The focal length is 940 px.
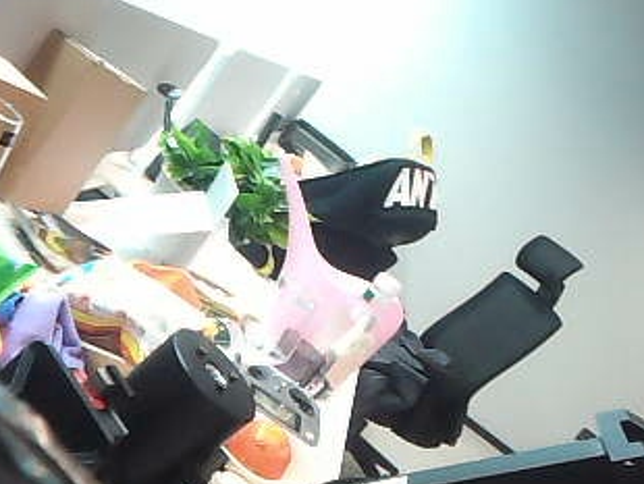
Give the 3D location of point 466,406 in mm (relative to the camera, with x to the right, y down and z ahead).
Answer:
(508, 583, 3406)

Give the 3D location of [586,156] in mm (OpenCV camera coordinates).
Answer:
(1380, -447, 5122)

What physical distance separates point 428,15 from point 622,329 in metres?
1.962

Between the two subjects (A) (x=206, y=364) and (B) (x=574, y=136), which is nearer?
(A) (x=206, y=364)

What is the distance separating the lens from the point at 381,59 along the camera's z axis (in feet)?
16.580

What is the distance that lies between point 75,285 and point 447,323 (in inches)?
107.91

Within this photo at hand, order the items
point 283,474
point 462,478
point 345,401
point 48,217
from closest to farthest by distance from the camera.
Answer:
point 462,478 < point 283,474 < point 48,217 < point 345,401

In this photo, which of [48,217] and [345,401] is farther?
[345,401]

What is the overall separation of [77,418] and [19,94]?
69.4 centimetres

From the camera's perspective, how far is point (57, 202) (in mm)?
1371

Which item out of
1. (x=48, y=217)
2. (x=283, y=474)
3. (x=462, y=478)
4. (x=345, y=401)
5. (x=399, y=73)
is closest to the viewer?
(x=462, y=478)

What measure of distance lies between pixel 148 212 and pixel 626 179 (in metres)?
4.144

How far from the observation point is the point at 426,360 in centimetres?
341.8

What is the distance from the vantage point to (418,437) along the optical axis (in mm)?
3406

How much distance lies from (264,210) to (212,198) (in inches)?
3.74

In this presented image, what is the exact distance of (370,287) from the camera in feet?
4.887

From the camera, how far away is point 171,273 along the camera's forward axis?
1.255 metres

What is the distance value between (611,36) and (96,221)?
421.0cm

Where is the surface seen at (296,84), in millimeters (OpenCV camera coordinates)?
(-113, -683, 4084)

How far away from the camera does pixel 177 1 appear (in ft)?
16.382

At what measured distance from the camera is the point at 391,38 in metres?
5.039

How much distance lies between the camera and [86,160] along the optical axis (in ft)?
4.511

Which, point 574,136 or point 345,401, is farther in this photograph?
point 574,136
